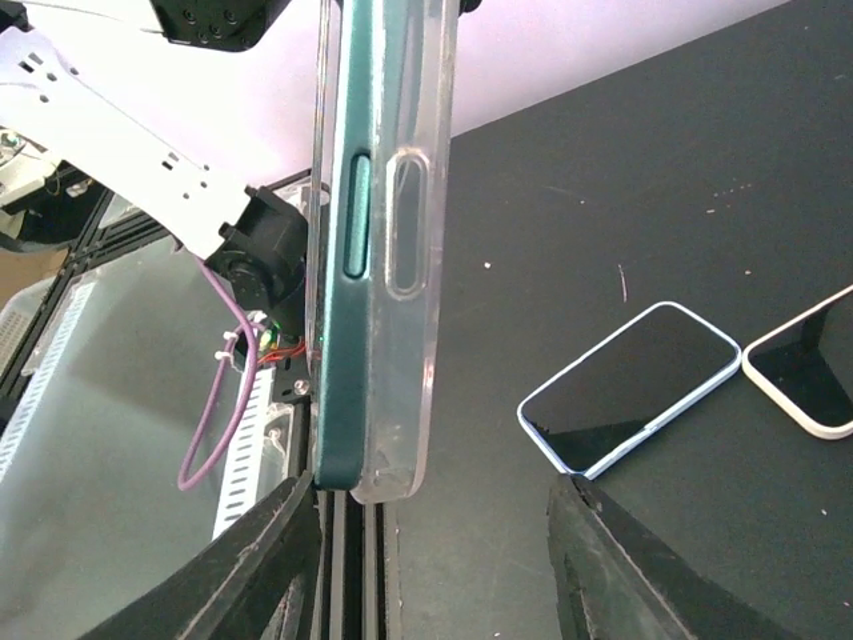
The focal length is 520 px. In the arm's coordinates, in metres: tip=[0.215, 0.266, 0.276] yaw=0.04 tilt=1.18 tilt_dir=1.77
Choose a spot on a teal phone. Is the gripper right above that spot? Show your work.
Teal phone: pixel (343, 267)
Going straight down, the gripper lands at: (436, 503)
Error right in the image ≈ 0.003 m
Error up in the image ≈ 0.017 m
Image right, in the arm's axes = (cos(yaw), sin(yaw)) = (cos(0.04), sin(0.04)) = (0.999, 0.040)
Image up, in the arm's axes = (-sin(yaw), cos(yaw)) = (-0.040, 0.999)
Move = error right × image right + error up × image up = 0.003 × (0.999, 0.040) + 0.017 × (-0.040, 0.999) = (0.002, 0.017) m
New position = tip + move = (0.215, 0.266) + (0.002, 0.017) = (0.217, 0.283) m
Length of the move = √(0.002² + 0.017²) = 0.017 m
Lined up (within 0.02 m)? 0.017 < 0.02, so yes
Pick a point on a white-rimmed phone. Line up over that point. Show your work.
White-rimmed phone: pixel (808, 374)
Going straight down, the gripper lands at: (436, 503)
Error right in the image ≈ 0.163 m
Error up in the image ≈ 0.157 m
Image right, in the arm's axes = (cos(yaw), sin(yaw)) = (cos(0.04), sin(0.04)) = (0.999, 0.040)
Image up, in the arm's axes = (-sin(yaw), cos(yaw)) = (-0.040, 0.999)
Move = error right × image right + error up × image up = 0.163 × (0.999, 0.040) + 0.157 × (-0.040, 0.999) = (0.157, 0.163) m
New position = tip + move = (0.215, 0.266) + (0.157, 0.163) = (0.372, 0.429) m
Length of the move = √(0.157² + 0.163²) = 0.226 m
Lined up before the move (within 0.02 m)? 0.226 ≥ 0.02, so no
